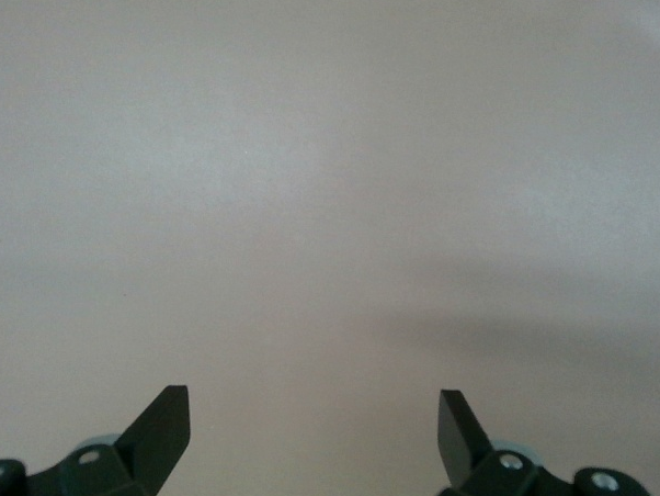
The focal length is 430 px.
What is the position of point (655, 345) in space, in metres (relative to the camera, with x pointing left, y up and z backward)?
(-0.460, -0.137, -0.582)

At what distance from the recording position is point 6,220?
0.614m

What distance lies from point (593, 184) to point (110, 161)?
670 millimetres

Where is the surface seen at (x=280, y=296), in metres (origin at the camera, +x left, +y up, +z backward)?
(0.070, -0.069, -0.604)

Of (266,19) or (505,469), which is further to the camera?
(266,19)

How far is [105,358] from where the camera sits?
624mm

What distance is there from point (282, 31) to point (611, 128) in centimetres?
46.3

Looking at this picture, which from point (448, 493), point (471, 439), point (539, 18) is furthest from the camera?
point (539, 18)

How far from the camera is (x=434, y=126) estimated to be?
0.574m

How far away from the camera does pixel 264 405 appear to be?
2.028 feet

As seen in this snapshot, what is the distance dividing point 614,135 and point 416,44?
0.295 meters

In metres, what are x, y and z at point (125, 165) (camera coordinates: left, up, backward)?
(0.286, 0.116, -0.600)

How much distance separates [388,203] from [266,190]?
16.9 cm

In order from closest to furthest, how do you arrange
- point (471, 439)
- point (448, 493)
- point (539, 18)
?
point (448, 493)
point (471, 439)
point (539, 18)

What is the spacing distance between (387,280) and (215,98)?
345 millimetres

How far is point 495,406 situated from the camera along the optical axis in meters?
0.599

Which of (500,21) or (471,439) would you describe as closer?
(471,439)

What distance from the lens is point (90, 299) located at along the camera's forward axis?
61.8cm

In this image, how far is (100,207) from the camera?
1.991 feet

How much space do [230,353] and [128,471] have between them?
20.43 inches

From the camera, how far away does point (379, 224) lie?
1.933 ft

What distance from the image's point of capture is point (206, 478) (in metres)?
0.632
